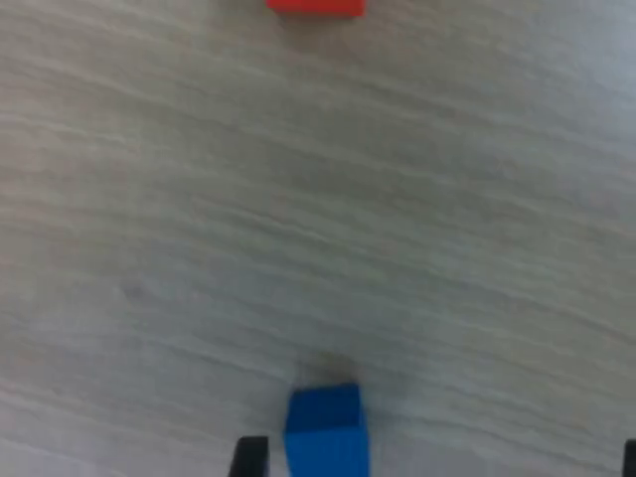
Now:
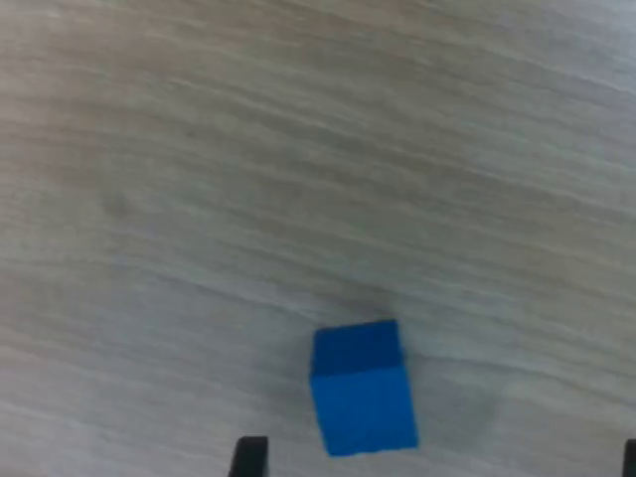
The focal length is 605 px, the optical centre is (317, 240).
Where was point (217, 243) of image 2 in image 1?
[214, 321]
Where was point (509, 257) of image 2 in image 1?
[451, 337]
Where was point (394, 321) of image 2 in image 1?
[356, 385]
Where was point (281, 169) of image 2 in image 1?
[268, 264]
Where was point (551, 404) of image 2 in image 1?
[487, 455]
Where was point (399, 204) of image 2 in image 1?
[363, 293]
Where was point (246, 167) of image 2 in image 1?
[240, 262]
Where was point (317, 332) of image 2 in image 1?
[293, 393]
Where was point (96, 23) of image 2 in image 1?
[124, 152]
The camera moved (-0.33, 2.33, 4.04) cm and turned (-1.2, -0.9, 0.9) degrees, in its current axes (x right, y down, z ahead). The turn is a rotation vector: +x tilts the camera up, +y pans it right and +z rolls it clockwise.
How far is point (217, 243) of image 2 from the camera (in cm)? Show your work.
Match in image 1: (214, 321)
Lens distortion: small
Without the rotation = (214, 321) rotated by (1.2, 0.9, -0.9) degrees = (225, 309)
Parallax in y = 309 - 243 = 66 px
Pixels from centre = 309 - 240 = 69 px
Depth = (focal length · move down - pixels from centre · move ahead) / parallax = (605 · 2.33 - 69 · 4.04) / 66 = (1409.65 - 278.76) / 66 = 1130.89 / 66 = 17.1 cm
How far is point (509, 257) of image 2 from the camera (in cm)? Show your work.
Match in image 1: (451, 337)
Lens distortion: small
Without the rotation = (451, 337) rotated by (1.2, 0.9, -0.9) degrees = (462, 322)
Parallax in y = 322 - 257 = 65 px
Pixels from centre = 322 - 240 = 82 px
Depth = (focal length · move down - pixels from centre · move ahead) / parallax = (605 · 2.33 - 82 · 4.04) / 65 = (1409.65 - 331.28) / 65 = 1078.37 / 65 = 16.6 cm
